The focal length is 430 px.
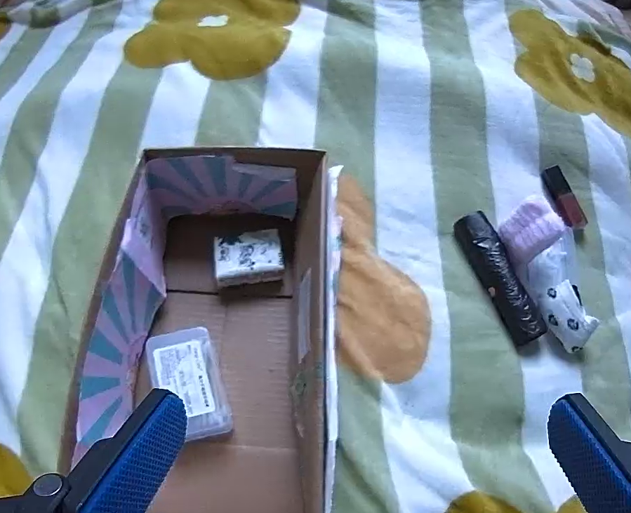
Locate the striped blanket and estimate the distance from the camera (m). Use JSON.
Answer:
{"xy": [439, 123], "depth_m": 0.494}

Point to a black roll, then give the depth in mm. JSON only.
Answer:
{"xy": [498, 278], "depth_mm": 407}

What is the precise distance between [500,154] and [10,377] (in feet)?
1.97

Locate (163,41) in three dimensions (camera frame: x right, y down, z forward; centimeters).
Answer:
(-22.2, -30.2, 53.2)

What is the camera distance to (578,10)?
0.62 meters

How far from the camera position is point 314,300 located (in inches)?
11.95

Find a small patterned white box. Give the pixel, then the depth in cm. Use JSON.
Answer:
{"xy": [250, 257], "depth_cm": 39.5}

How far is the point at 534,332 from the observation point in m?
0.38

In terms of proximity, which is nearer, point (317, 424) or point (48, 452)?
point (317, 424)

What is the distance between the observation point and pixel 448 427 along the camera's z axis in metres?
0.35

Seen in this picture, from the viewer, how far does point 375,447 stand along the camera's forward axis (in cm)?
33.3

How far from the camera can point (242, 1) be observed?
0.59 m

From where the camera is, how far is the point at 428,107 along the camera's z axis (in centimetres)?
49.7

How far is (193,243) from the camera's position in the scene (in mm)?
423

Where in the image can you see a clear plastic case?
(191,379)

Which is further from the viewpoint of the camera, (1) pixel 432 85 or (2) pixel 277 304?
(1) pixel 432 85

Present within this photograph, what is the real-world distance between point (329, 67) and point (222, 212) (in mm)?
236

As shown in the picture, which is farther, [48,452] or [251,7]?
[251,7]

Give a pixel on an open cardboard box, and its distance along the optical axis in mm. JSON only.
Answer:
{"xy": [316, 292], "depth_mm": 304}

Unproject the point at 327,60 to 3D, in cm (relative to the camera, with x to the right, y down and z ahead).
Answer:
(1.0, -25.0, 51.3)

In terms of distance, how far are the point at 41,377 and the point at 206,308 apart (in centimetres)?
18.5

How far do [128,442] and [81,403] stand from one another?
213 mm

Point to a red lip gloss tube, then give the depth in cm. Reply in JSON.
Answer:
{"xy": [565, 196], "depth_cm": 44.7}
